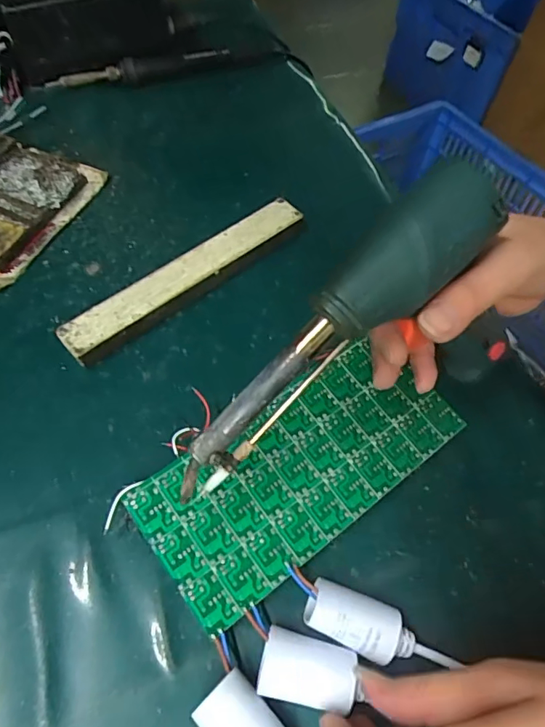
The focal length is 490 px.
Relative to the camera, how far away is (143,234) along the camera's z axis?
0.385 m

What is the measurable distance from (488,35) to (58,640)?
5.833 ft

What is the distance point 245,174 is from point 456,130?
32.13 inches

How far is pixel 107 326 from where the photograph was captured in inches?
12.64

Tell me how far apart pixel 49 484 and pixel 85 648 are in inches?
3.52

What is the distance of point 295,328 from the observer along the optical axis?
0.351m

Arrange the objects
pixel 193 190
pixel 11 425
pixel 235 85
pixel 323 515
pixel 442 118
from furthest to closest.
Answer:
pixel 442 118 → pixel 235 85 → pixel 193 190 → pixel 11 425 → pixel 323 515

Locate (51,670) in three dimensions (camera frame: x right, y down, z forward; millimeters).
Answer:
(-105, 146, 235)

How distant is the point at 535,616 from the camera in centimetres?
25.7

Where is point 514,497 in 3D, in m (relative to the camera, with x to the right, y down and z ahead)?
(0.144, 0.080, 0.293)

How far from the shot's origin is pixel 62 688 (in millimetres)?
232

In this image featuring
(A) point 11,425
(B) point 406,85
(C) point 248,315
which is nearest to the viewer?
(A) point 11,425

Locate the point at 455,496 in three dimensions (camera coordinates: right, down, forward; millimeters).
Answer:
(108, 79, 293)

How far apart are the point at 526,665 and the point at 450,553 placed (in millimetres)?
82

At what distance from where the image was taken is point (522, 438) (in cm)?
31.3

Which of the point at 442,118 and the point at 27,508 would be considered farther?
the point at 442,118

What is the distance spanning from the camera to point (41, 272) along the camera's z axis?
0.361 metres

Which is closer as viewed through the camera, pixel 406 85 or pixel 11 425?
pixel 11 425

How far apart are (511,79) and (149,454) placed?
147.5cm

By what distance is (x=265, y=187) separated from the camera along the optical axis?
427 millimetres

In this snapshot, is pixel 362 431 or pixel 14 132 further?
pixel 14 132

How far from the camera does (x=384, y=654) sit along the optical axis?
0.752 feet

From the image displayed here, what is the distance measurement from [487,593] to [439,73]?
5.441ft
